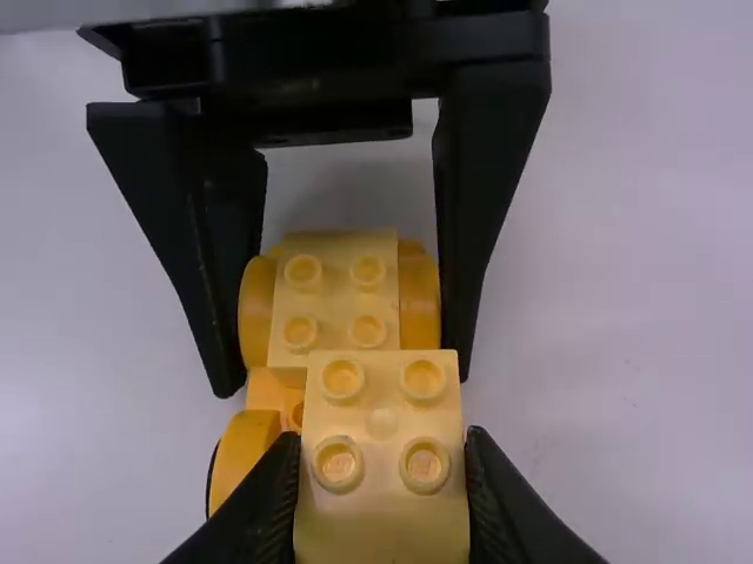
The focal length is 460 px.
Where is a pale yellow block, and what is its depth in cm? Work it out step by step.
Position in the image: (335, 282)
Edges: (273, 300), (398, 298)
Size in pixels = sqrt((398 - 273)^2 + (300 - 298)^2) = 125 px
Actual size: about 3.0 cm
Depth = focal length * actual size / size in pixels = 460 * 3.0 / 125 = 11.0 cm
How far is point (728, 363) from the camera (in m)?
0.14
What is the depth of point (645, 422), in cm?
13.6
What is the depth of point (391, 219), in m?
0.17
